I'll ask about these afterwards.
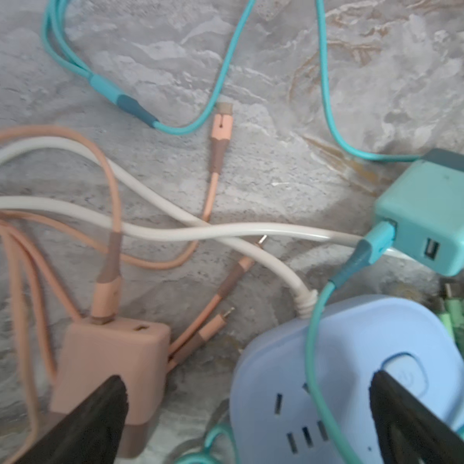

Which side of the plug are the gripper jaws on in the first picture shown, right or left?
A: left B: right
A: left

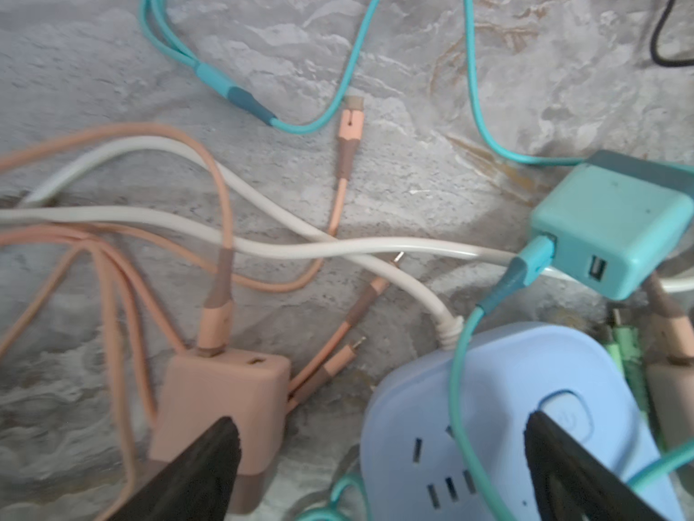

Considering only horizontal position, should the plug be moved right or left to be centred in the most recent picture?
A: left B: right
A: left

